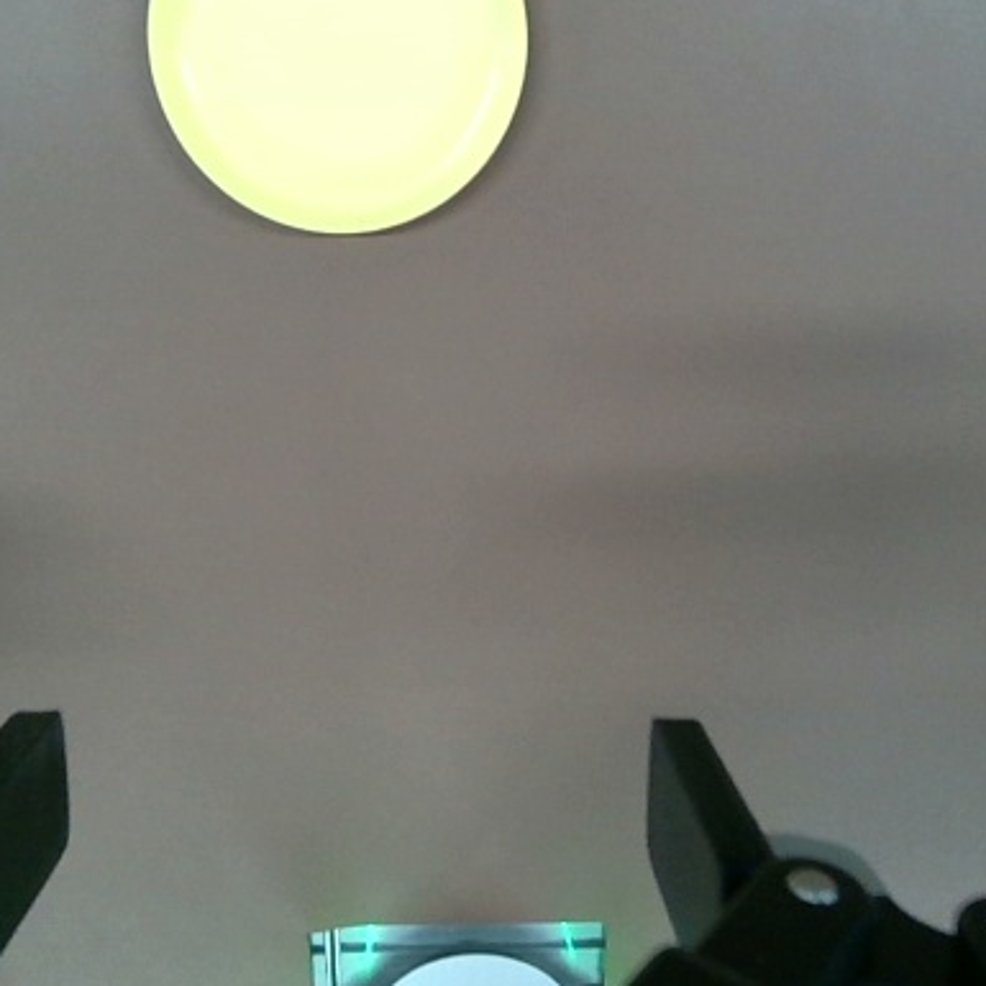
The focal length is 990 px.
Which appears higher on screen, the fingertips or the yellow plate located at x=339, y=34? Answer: The yellow plate located at x=339, y=34
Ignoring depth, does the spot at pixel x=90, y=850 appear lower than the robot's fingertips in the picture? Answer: Yes
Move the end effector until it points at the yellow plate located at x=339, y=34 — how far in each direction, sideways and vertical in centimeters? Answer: left 3.3, then up 19.4
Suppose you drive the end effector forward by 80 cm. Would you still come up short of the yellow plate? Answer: No
